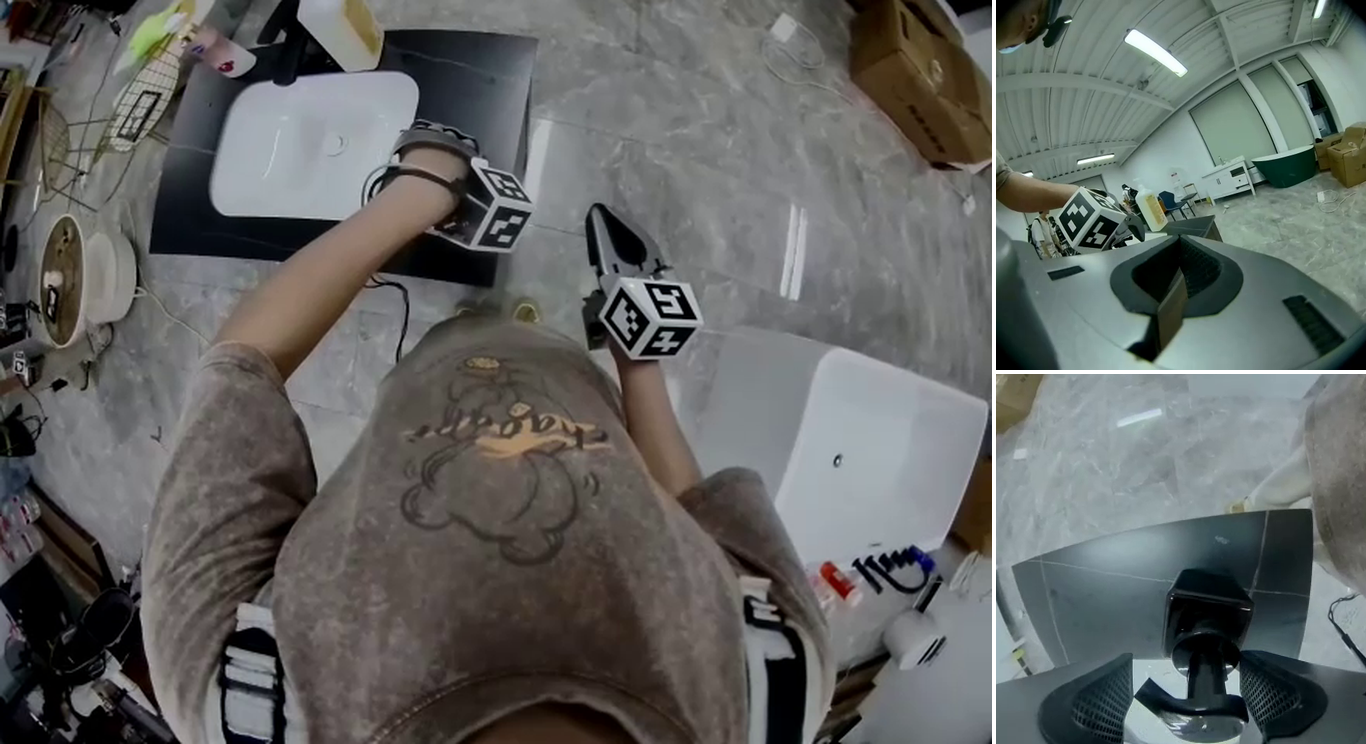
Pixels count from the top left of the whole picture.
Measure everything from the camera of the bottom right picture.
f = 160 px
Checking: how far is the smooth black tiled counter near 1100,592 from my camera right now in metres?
0.192

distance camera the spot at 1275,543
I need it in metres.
0.156

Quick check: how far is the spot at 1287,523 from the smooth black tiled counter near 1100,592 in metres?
0.242

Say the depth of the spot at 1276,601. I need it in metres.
0.166

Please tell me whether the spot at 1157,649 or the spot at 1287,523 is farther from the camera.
spot at 1157,649

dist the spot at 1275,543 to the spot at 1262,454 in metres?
0.934

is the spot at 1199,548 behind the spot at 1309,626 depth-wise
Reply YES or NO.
NO

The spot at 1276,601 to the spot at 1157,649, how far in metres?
0.170

